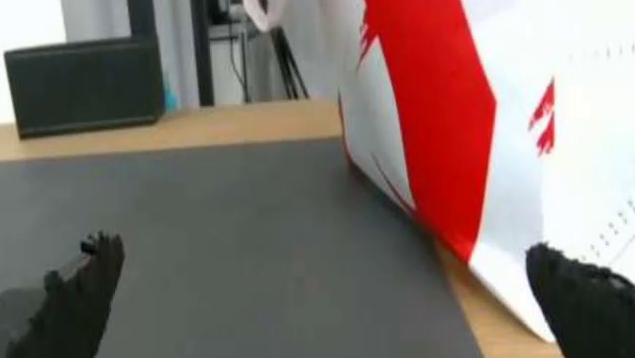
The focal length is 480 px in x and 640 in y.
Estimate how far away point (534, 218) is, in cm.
21.8
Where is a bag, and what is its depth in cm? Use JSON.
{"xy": [544, 56], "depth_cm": 20.2}
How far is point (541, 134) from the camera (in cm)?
20.9
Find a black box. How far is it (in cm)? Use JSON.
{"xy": [101, 82], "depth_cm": 70.1}
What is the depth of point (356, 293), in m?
0.258
